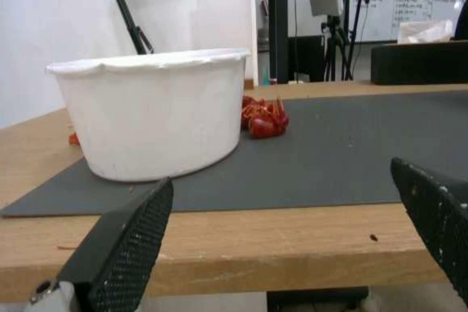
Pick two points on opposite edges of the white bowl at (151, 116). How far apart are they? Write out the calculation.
True span ≈ 17.5 cm
Edge pixels: (73, 123), (240, 109)
Span in pixels = √((240 - 73)² + (123 - 109)²) = 168 px
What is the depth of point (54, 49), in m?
0.76
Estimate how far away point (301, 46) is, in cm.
263.6
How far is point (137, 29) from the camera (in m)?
0.65
